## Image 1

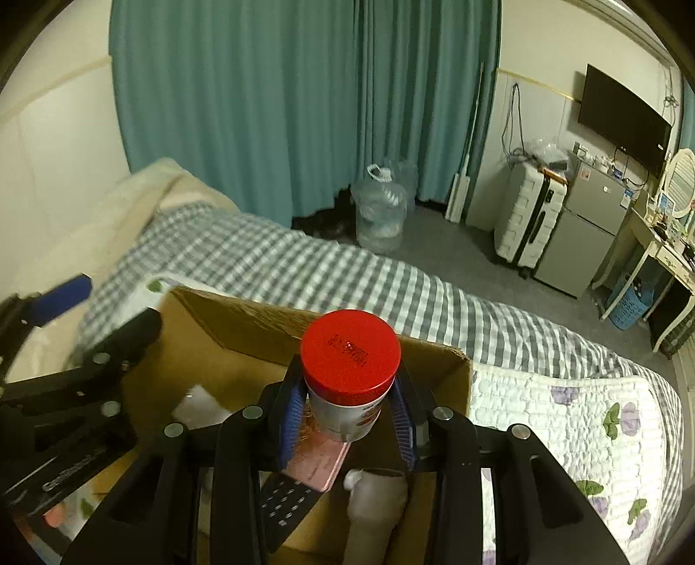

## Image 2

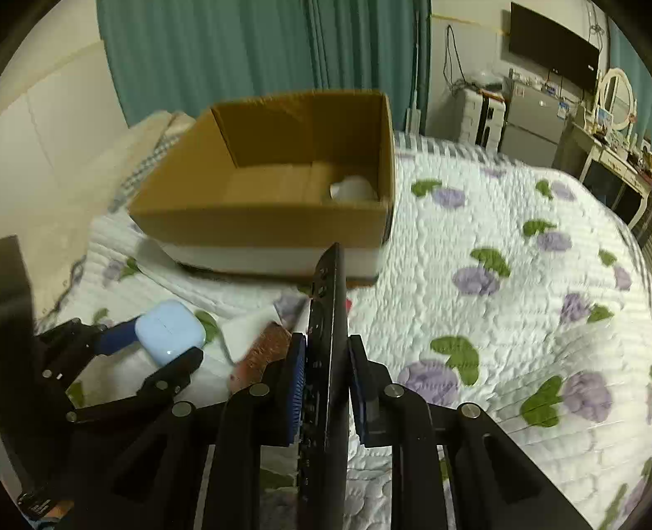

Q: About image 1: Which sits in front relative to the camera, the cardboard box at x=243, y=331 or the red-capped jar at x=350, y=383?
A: The red-capped jar.
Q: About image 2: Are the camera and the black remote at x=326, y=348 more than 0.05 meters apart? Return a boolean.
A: True
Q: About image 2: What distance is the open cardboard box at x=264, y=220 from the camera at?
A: 0.162 meters.
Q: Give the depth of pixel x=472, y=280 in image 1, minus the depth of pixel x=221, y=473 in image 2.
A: 1.347 meters.
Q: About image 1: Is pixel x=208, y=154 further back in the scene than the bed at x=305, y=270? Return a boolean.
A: True
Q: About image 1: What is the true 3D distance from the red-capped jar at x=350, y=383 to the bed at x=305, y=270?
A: 0.260 meters.
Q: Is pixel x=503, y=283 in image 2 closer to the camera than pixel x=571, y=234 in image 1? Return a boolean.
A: True
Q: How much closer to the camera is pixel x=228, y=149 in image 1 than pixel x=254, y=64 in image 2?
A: 0.163 meters.
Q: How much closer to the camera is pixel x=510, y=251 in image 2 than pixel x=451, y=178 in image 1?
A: 1.480 meters.
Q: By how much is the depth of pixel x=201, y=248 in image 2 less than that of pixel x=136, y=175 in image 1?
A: 0.308 meters.
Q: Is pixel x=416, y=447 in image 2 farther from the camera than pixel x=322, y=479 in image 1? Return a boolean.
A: False
